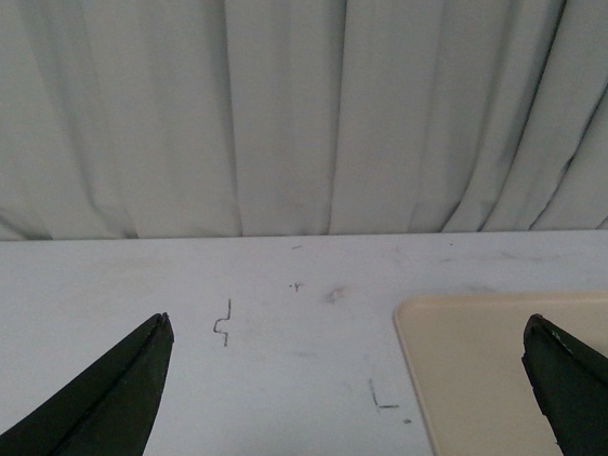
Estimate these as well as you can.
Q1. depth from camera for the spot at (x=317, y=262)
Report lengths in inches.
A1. Roughly 21.8 inches from the viewpoint.

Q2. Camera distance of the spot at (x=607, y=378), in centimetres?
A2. Roughly 7.8 centimetres.

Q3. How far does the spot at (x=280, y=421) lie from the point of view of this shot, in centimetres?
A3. Its depth is about 35.9 centimetres.

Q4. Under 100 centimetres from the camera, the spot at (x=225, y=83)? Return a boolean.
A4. true

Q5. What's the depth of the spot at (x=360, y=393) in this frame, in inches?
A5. The camera is 15.1 inches from the spot at (x=360, y=393).

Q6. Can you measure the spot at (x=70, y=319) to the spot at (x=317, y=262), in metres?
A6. Close to 0.290 metres.

